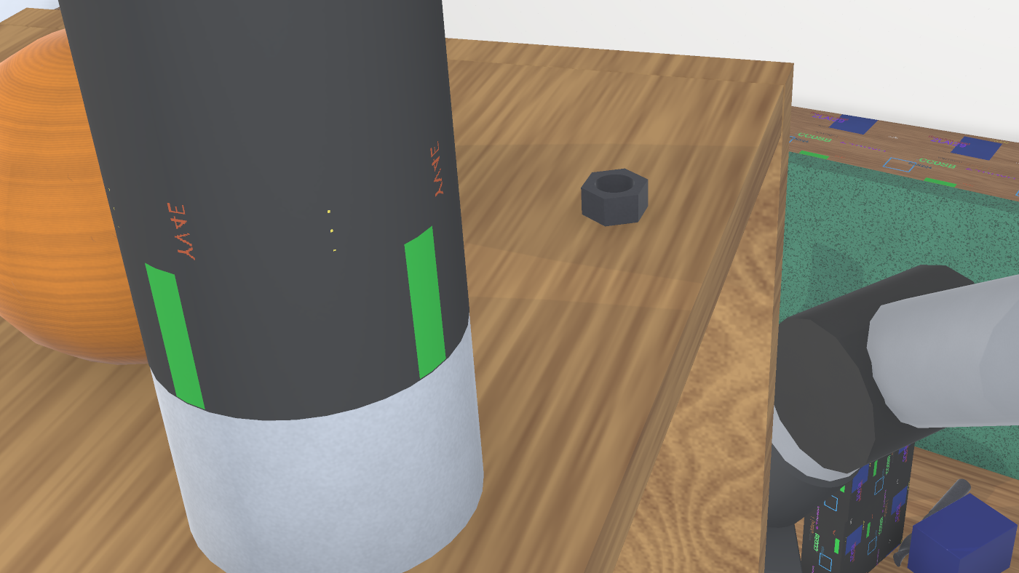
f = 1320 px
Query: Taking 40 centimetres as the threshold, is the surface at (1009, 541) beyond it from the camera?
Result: yes
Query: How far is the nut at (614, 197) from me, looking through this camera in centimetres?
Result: Estimated at 34.9 centimetres.
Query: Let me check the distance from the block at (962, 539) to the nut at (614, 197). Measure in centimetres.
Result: The distance is about 76.4 centimetres.
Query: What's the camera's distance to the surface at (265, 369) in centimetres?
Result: About 21.6 centimetres from the camera.
